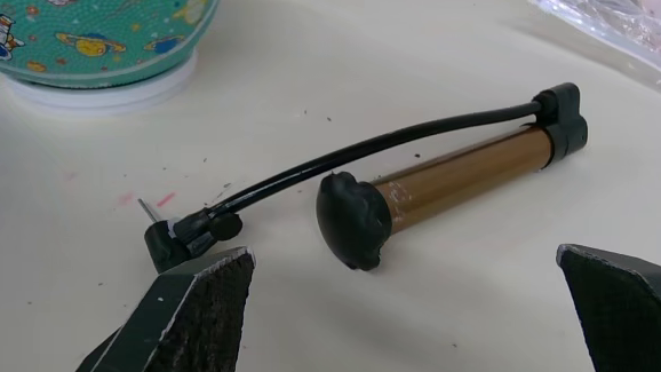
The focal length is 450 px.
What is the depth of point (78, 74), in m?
0.254
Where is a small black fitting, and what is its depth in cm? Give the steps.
Position in the image: (355, 219)
Endpoints: (338, 173), (371, 269)
Apparent size = √((371 − 338)² + (269 − 173)²) = 102 px
True size ≈ 4.6 cm
Depth = focal length × true size ÷ apparent size = 450 × 4.6 ÷ 102 = 20.3 cm
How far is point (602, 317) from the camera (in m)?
0.085
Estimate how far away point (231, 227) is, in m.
0.203
